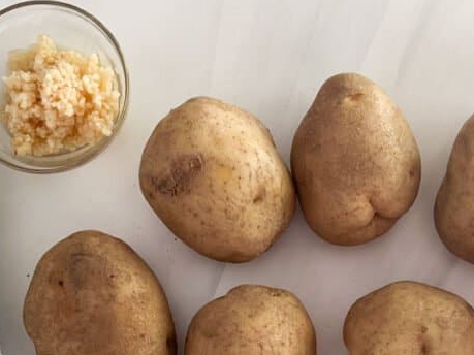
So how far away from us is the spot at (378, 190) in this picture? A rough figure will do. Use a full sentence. The spot at (378, 190) appears at a camera distance of 17 inches.
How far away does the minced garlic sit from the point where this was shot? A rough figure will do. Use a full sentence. Seen from the camera, the minced garlic lies at a depth of 17 inches.
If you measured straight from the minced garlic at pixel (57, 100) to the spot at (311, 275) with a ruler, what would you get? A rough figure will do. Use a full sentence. From the minced garlic at pixel (57, 100) to the spot at (311, 275) it is 6 inches.
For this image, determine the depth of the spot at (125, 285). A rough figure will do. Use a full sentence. The spot at (125, 285) lies at roughly 17 inches from the camera.
